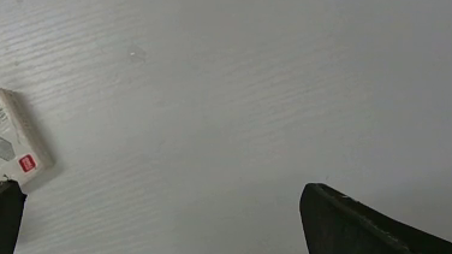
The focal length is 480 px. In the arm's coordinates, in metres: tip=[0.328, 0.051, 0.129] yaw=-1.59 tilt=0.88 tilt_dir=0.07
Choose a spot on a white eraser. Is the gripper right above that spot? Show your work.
White eraser: pixel (6, 139)
Spot straight below the gripper: (184, 167)
Error right in the picture ~ -0.101 m
Error up in the picture ~ 0.016 m
Picture right, in the arm's axes = (cos(yaw), sin(yaw)) = (cos(-1.59), sin(-1.59)) = (-0.019, -1.000)
Picture up, in the arm's axes = (-sin(yaw), cos(yaw)) = (1.000, -0.019)
Move = error right * picture right + error up * picture up = -0.101 * (-0.019, -1.000) + 0.016 * (1.000, -0.019) = (0.018, 0.101) m
Target = tip + move = (0.328, 0.051) + (0.018, 0.101) = (0.346, 0.152) m
Length of the move = sqrt(0.018**2 + 0.101**2) = 0.103 m
Lined up (within 0.02 m)? 0.103 >= 0.02, so no
